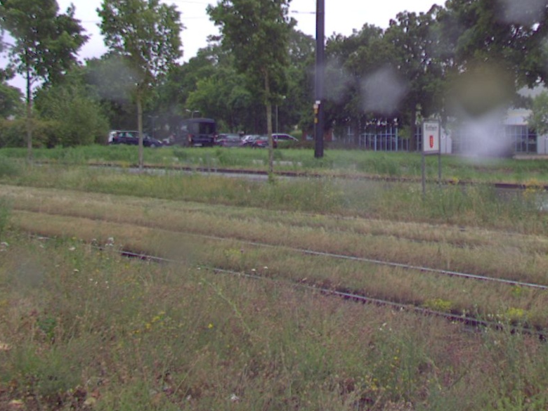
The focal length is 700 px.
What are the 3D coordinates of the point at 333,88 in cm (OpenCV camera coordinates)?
(441, -836, 5127)

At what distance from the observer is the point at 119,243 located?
9.84 meters

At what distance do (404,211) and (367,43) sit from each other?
41.1 metres

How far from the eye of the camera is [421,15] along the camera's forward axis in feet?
148

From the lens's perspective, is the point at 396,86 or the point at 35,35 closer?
the point at 35,35

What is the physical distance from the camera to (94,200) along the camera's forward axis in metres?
16.6

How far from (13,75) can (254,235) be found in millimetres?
18077

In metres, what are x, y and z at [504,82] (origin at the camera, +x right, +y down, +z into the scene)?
(10.08, -5.16, 29.43)

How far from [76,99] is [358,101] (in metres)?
20.0

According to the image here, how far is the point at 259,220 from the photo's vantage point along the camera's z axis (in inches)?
450

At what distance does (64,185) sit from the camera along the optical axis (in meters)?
20.2

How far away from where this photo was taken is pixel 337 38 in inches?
2051

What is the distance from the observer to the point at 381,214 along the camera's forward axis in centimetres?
1276

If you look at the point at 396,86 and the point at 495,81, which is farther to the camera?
the point at 396,86

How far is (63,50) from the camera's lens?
24405 mm

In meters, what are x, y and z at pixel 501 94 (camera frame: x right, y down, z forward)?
(11.27, -5.25, 33.31)

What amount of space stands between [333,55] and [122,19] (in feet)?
110

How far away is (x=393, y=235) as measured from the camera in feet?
33.4

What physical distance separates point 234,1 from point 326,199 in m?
6.16

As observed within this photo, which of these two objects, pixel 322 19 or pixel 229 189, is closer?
pixel 229 189

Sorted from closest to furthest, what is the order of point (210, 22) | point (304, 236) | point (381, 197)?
point (304, 236) → point (381, 197) → point (210, 22)

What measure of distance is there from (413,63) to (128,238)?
118 feet

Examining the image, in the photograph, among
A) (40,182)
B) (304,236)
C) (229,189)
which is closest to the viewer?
(304,236)
